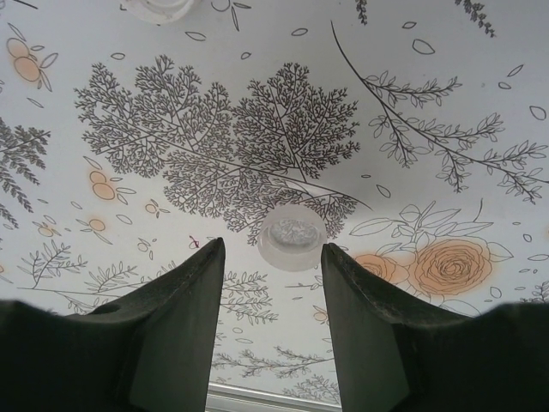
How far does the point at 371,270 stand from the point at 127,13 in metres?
0.158

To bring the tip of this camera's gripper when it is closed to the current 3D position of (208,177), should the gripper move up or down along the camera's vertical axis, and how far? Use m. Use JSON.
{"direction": "up", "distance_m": 0.032}

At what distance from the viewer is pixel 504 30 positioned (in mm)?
113

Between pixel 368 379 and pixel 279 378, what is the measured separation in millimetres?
193

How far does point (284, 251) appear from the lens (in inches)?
6.87

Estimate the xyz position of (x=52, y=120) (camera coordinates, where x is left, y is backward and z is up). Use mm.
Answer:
(100, -149, 38)

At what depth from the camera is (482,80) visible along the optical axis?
0.121 m

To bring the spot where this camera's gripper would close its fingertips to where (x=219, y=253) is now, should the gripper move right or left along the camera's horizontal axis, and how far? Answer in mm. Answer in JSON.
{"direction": "left", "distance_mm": 20}

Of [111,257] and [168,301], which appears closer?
[168,301]

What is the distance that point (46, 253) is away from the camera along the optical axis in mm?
198

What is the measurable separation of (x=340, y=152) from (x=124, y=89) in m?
0.093

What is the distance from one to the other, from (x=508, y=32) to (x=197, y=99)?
0.114 metres

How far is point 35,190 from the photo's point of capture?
6.81 inches

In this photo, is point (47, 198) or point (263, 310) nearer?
point (47, 198)

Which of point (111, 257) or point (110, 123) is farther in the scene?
point (111, 257)

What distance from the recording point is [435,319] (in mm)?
65

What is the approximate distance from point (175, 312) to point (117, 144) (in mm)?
104

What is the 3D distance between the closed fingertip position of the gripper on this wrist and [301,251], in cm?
2.8

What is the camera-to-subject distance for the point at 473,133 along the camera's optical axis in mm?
132

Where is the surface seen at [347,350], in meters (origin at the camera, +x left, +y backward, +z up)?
(-0.020, -0.093, -0.040)

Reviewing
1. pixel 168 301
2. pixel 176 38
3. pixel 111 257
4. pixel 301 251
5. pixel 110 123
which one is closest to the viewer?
pixel 168 301

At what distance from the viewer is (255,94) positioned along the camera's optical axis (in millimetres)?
134

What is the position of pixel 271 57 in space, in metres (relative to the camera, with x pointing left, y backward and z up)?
(0.002, -0.125, 0.055)

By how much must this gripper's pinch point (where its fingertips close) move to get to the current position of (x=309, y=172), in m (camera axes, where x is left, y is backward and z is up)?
(-0.016, 0.000, 0.034)

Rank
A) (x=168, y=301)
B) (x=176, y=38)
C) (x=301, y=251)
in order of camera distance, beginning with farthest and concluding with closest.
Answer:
(x=301, y=251) → (x=176, y=38) → (x=168, y=301)

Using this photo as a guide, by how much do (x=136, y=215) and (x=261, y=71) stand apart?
0.322ft

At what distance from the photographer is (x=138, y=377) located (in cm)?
6.1
